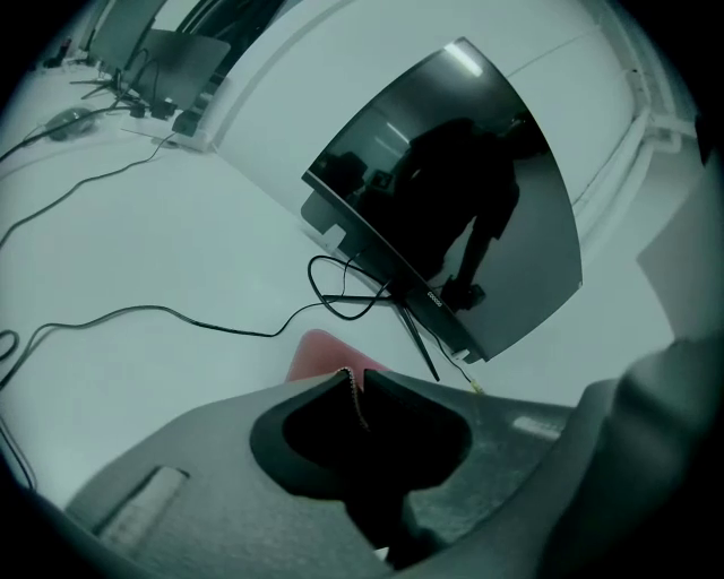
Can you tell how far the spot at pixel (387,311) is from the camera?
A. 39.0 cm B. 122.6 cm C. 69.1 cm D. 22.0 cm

A. 39.0 cm

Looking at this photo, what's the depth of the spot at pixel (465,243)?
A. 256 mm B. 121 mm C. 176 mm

A. 256 mm

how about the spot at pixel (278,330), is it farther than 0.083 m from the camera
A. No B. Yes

B. Yes

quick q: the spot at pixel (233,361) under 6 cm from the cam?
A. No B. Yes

A. No

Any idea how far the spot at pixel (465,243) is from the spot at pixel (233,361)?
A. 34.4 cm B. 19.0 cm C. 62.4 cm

A. 34.4 cm

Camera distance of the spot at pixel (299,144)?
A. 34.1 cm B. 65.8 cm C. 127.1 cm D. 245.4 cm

A. 34.1 cm

